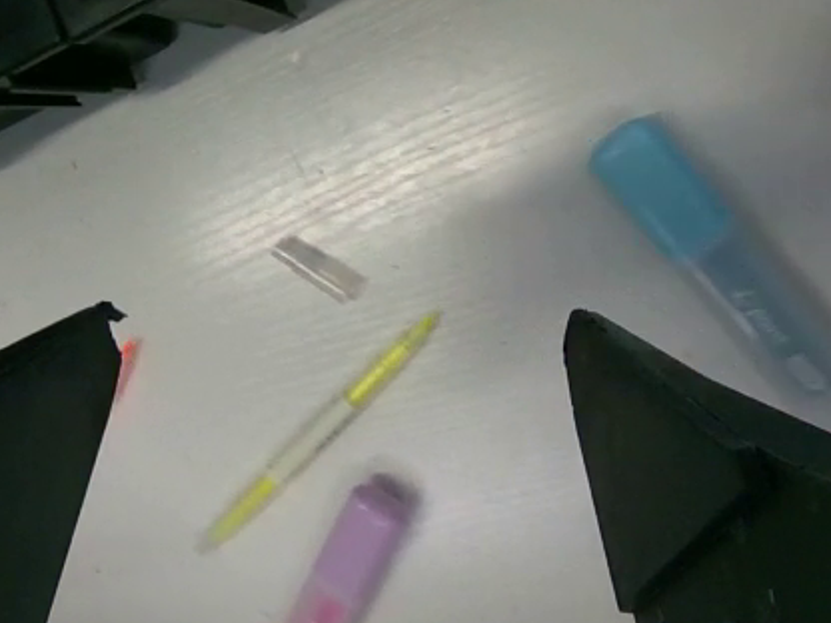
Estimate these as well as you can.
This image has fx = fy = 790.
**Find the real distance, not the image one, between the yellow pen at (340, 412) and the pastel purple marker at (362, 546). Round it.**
Roughly 5 cm

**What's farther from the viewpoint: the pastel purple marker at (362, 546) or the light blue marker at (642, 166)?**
The pastel purple marker

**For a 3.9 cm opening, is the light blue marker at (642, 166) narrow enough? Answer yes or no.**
Yes

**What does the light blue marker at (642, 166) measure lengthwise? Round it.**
Roughly 10 cm

